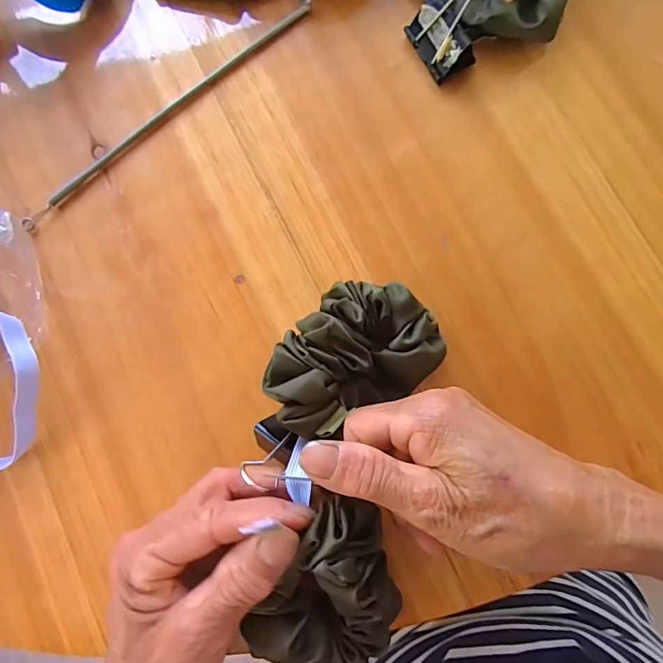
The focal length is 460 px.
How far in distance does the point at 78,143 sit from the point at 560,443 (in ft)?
1.095

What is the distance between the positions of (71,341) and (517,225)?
26.8 centimetres

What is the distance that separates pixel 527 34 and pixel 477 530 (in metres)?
0.277

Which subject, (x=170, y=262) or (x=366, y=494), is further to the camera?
(x=170, y=262)

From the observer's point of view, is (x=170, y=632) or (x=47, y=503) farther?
(x=47, y=503)

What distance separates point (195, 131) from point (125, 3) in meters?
0.112

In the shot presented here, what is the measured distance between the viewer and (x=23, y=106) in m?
0.295

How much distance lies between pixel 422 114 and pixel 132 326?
0.706ft

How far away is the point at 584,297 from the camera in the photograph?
0.259 meters

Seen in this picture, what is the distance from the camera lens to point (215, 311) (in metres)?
0.265

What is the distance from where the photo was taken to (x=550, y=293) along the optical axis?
26.0 centimetres

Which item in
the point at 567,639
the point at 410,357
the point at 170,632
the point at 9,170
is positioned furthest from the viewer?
the point at 9,170

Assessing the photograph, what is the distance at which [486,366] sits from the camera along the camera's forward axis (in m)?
0.253

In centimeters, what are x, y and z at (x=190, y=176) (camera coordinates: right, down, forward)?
(-8.7, -9.5, 28.5)

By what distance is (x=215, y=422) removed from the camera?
0.255 m

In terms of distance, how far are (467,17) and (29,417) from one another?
0.340 meters

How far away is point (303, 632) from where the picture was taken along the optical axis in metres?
0.192

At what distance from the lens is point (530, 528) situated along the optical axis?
0.158 metres

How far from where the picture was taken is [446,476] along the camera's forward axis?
172mm

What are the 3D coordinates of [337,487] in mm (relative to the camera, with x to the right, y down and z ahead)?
(2, 61, 176)

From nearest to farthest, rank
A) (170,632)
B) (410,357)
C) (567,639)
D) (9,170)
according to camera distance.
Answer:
(170,632)
(410,357)
(567,639)
(9,170)

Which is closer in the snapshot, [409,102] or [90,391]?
[90,391]

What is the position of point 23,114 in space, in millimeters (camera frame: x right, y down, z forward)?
(-195, -137, 294)
